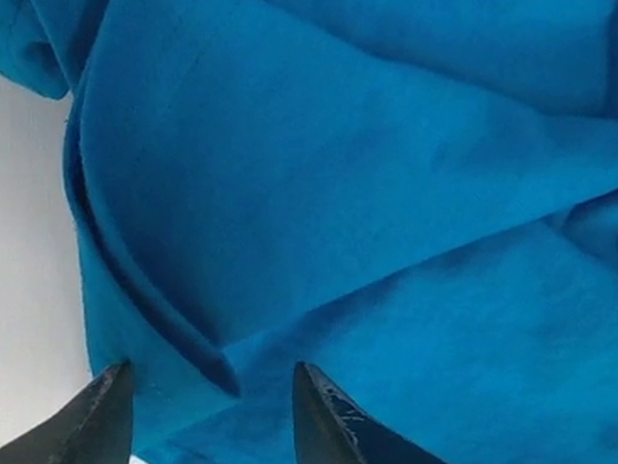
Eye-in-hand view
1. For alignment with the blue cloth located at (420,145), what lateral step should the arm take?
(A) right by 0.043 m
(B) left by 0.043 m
A
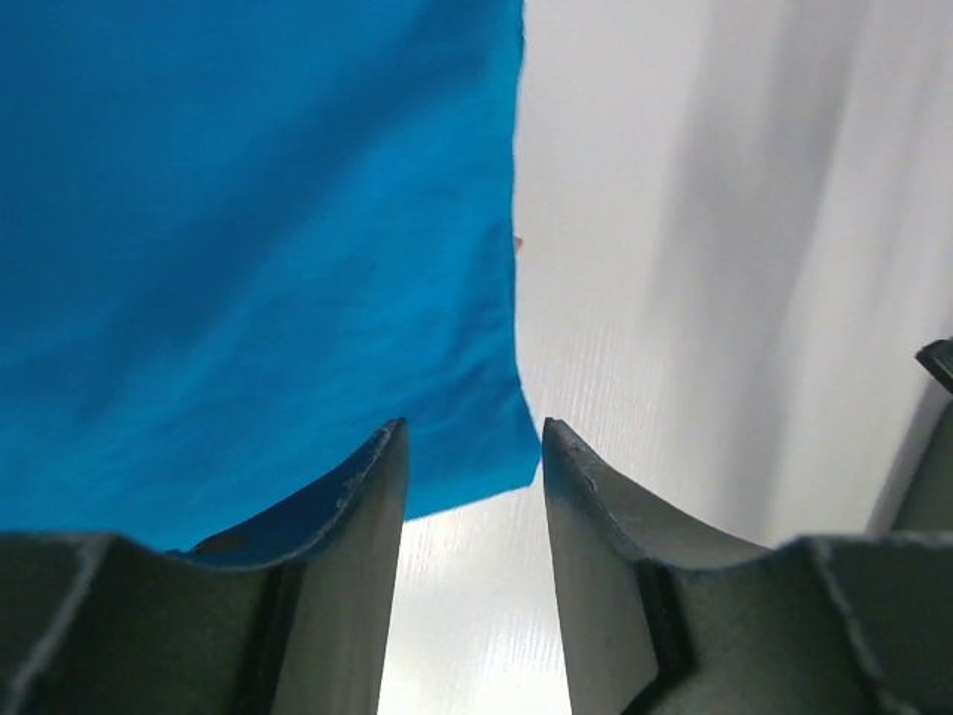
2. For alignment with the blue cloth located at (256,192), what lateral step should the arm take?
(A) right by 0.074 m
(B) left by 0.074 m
B
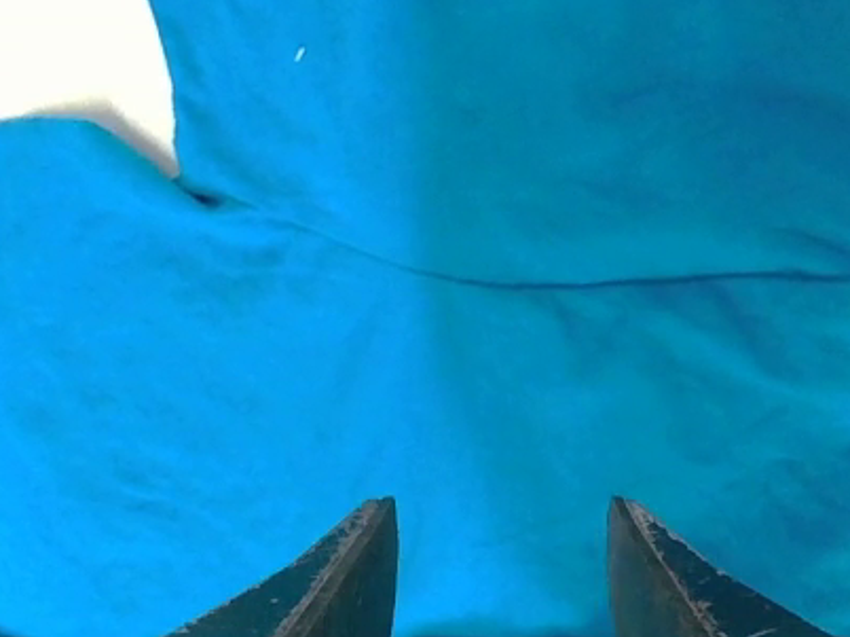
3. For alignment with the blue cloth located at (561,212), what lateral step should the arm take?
right by 0.014 m
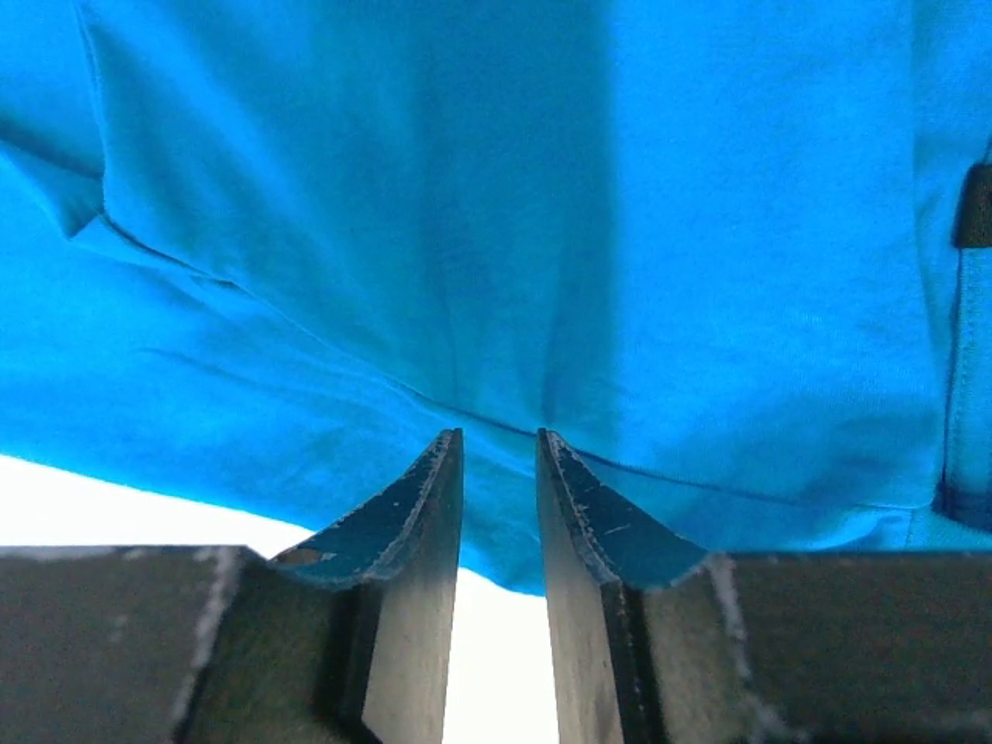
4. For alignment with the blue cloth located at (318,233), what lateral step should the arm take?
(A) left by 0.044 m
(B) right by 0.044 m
A
